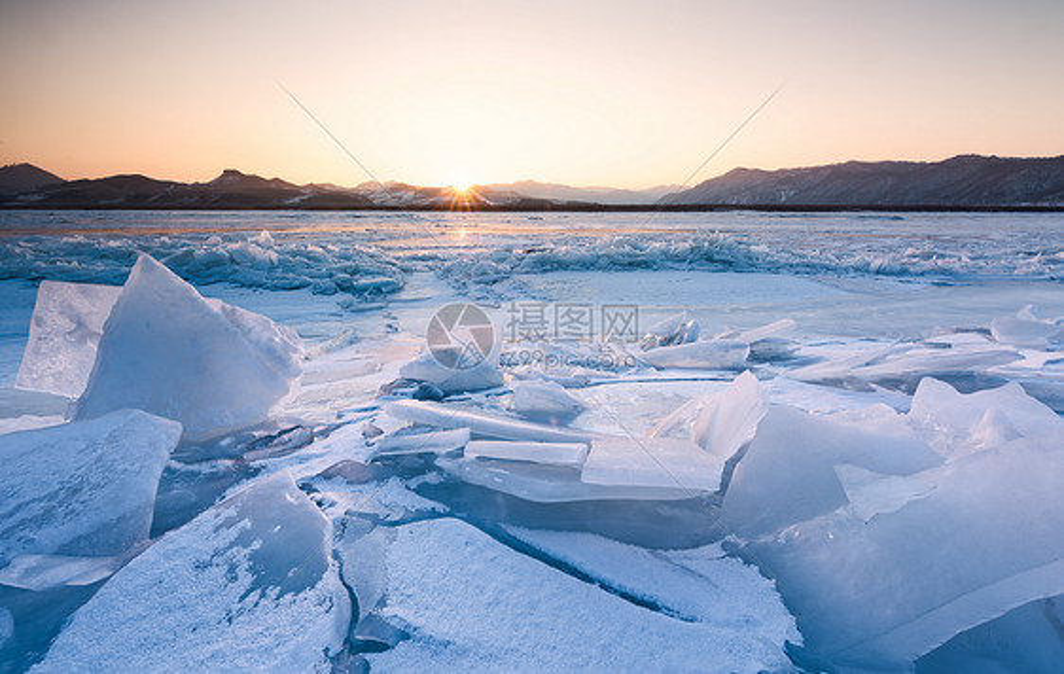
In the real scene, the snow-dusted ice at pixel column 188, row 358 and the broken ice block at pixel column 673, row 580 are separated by 5 feet, point to point.
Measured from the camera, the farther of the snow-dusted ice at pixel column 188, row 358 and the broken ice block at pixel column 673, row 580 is the snow-dusted ice.
